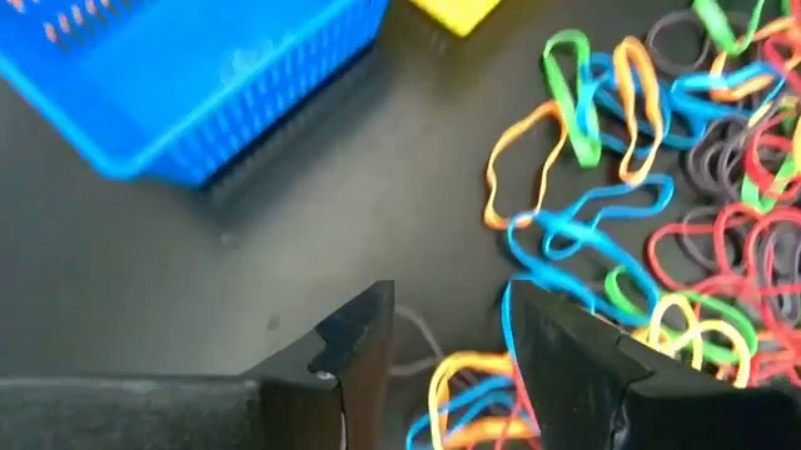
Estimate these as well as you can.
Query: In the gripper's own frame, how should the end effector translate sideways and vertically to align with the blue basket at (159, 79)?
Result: left 12.7 cm, then up 5.7 cm
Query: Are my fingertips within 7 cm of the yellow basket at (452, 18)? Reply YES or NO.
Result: NO
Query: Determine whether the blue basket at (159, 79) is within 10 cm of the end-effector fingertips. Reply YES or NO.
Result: NO
